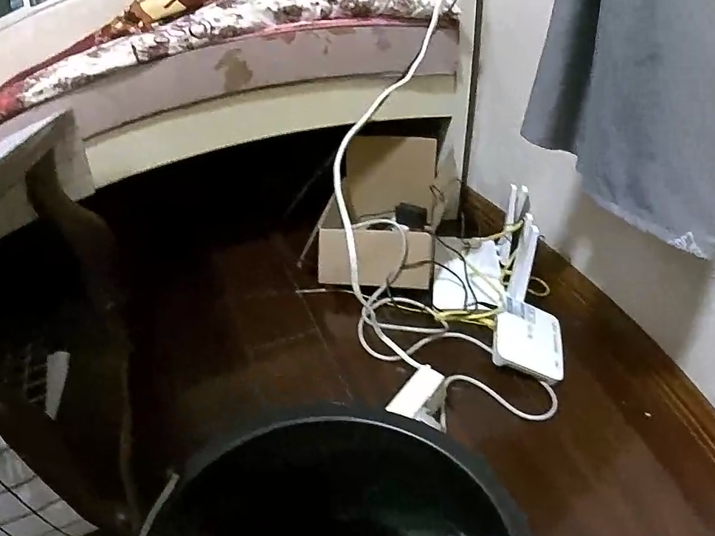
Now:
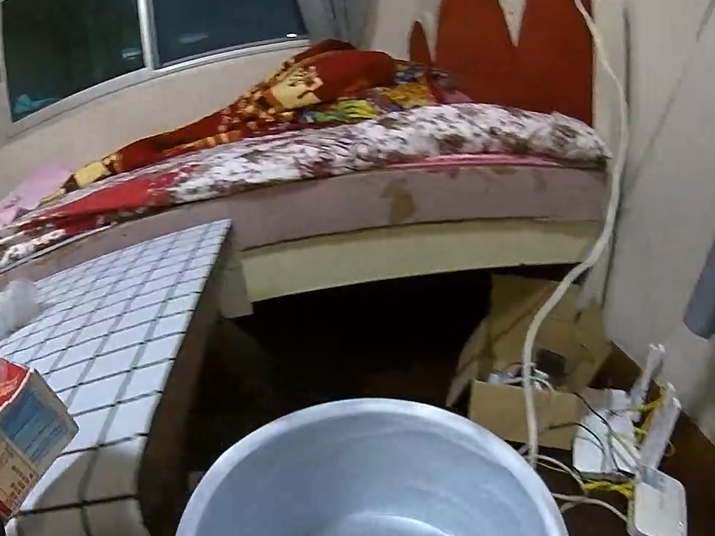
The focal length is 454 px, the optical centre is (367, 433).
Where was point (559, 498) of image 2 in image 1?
[415, 331]
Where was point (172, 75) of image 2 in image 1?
[49, 10]
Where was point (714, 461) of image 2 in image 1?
[592, 296]
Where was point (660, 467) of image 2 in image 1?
[528, 300]
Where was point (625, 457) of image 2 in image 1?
[489, 293]
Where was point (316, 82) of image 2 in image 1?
out of view
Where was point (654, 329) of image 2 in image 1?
[518, 173]
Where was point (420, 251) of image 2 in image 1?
[260, 115]
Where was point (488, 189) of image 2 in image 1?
[326, 50]
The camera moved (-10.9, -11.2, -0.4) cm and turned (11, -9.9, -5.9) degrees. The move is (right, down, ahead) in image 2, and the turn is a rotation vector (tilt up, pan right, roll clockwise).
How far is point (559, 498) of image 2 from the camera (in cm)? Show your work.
Match in image 1: (415, 331)
Lens distortion: too large to triangulate
Estimated depth ≈ 69.2 cm
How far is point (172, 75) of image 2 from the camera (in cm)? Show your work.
Match in image 1: (49, 10)
Lens distortion: too large to triangulate
Estimated depth ≈ 141.7 cm
